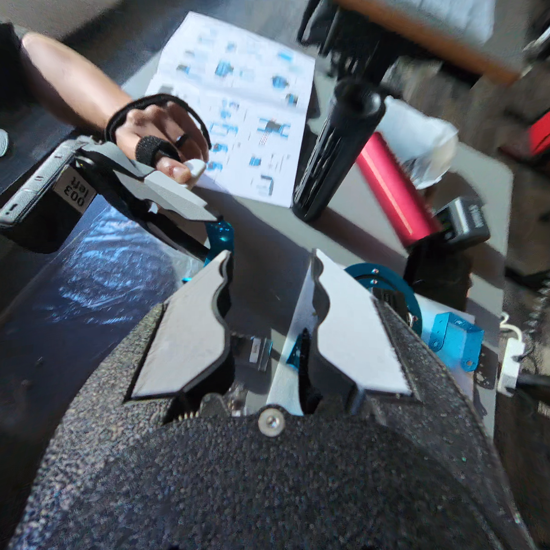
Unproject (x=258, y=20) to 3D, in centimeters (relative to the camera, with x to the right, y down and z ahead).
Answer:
(-12.3, -192.7, 174.7)

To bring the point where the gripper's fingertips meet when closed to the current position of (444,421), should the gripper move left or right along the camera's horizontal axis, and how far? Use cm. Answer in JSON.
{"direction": "right", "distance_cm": 4.1}

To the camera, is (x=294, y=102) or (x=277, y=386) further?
(x=294, y=102)

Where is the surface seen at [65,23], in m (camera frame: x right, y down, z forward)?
(-1.178, -1.411, 1.297)

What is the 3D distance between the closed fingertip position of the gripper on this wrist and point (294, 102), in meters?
0.433

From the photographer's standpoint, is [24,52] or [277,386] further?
[24,52]

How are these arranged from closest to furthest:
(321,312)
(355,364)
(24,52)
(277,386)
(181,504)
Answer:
(181,504)
(355,364)
(321,312)
(277,386)
(24,52)

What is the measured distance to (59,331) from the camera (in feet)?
0.906

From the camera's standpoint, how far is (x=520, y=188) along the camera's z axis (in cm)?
165.4

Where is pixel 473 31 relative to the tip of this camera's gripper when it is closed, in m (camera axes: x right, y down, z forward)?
(0.581, -0.696, 0.521)

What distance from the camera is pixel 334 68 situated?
1.496 m

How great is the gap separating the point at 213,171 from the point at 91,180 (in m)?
0.189

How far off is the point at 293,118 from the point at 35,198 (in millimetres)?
411

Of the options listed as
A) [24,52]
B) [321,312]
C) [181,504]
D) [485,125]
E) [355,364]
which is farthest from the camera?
[485,125]

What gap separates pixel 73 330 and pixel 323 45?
151.7 centimetres

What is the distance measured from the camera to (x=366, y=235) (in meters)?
0.393

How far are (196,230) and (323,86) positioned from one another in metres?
0.463

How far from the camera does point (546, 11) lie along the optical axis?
2447 mm

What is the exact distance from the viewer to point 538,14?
97.45 inches

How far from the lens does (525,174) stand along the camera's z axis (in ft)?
5.617

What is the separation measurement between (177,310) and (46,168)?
0.233 meters

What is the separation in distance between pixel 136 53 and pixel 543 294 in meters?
2.580

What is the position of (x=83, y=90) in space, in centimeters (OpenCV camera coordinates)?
(-25.7, -24.8, 31.1)

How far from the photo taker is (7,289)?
281 millimetres

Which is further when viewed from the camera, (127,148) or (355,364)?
(127,148)

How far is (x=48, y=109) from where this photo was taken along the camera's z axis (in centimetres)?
35.0

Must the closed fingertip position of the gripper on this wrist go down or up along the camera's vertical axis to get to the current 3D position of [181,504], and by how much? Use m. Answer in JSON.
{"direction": "down", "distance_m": 0.055}
